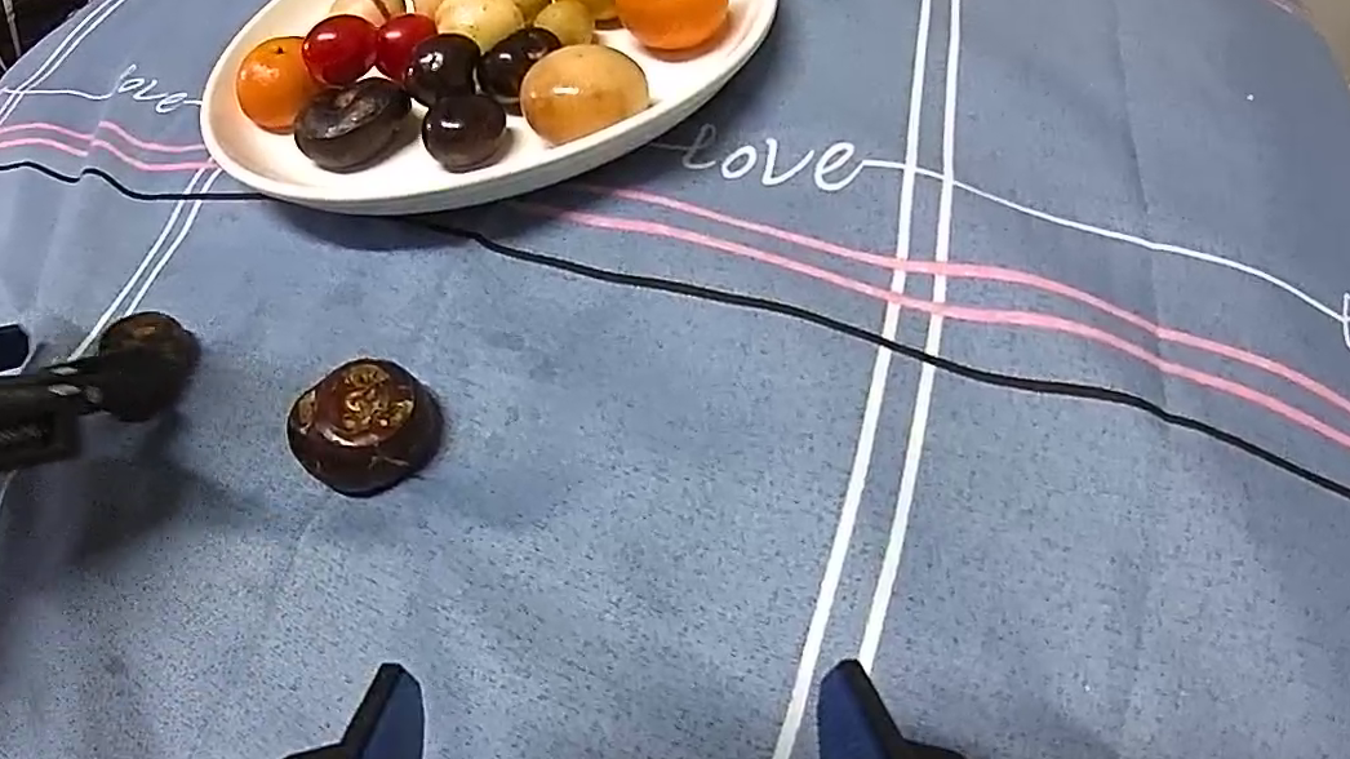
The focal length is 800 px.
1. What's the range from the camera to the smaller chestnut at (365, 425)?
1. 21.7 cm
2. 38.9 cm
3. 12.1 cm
1
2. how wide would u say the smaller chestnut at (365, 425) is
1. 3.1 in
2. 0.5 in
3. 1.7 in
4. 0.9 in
3
